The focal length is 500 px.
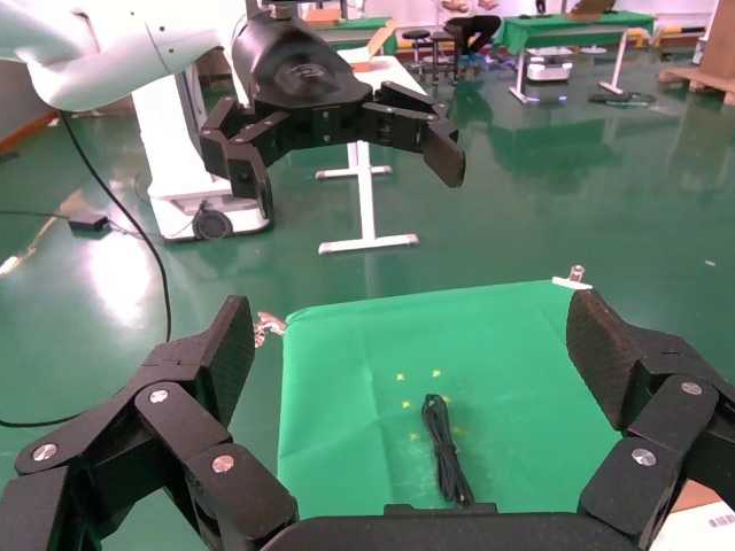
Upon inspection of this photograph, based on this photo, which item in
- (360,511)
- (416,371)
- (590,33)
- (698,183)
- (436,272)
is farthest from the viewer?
(590,33)

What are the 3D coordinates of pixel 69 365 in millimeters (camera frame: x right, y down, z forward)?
(-508, 154, 858)

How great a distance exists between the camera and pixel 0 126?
2235 mm

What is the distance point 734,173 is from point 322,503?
1533 millimetres

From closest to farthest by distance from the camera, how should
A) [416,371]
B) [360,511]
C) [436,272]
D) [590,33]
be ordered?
[360,511] → [416,371] → [436,272] → [590,33]

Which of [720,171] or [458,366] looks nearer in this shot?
[458,366]

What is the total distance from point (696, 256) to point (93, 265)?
4.389 ft

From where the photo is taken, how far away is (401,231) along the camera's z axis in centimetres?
121.5

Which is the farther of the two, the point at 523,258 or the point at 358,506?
the point at 523,258

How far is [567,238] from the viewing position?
115.8cm

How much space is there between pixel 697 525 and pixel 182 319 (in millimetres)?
852

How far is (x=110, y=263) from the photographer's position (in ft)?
3.765

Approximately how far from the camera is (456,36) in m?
2.948

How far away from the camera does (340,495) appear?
61.2cm

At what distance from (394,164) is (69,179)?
40.72 inches

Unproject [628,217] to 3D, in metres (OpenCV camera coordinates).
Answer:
(0.654, -0.145, 1.237)

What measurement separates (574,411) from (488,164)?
3.370 ft

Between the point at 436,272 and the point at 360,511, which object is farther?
the point at 436,272

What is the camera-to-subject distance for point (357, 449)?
2.189 ft

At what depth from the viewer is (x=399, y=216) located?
4.196 ft

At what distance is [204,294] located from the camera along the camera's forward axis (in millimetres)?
1015

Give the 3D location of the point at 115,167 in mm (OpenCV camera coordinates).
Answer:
(-871, -375, 1745)

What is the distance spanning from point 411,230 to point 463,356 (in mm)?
471
